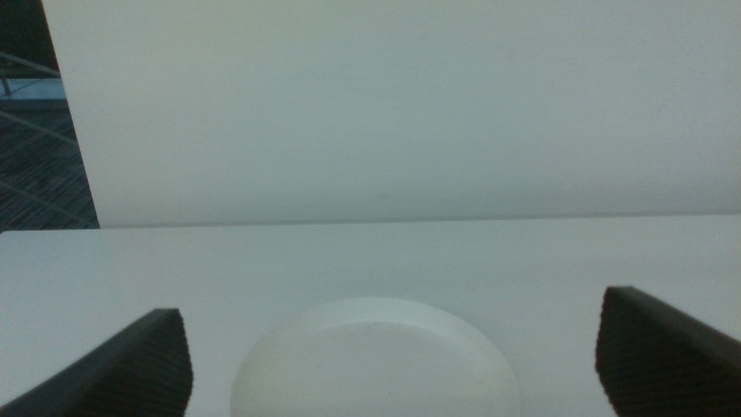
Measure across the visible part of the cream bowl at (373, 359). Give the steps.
Actual size ≈ 19.2 cm
Edge pixels: (247, 357), (504, 357)
Size in pixels = 504 - 247 = 257 px
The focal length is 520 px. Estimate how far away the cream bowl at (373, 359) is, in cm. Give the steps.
Depth = focal length · actual size / size in pixels = 520 · 19.2 / 257 = 38.8 cm
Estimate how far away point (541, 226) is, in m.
0.600
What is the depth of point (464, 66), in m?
0.586
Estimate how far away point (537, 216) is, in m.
0.683
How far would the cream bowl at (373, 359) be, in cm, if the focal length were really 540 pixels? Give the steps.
Depth = focal length · actual size / size in pixels = 540 · 19.2 / 257 = 40.3 cm
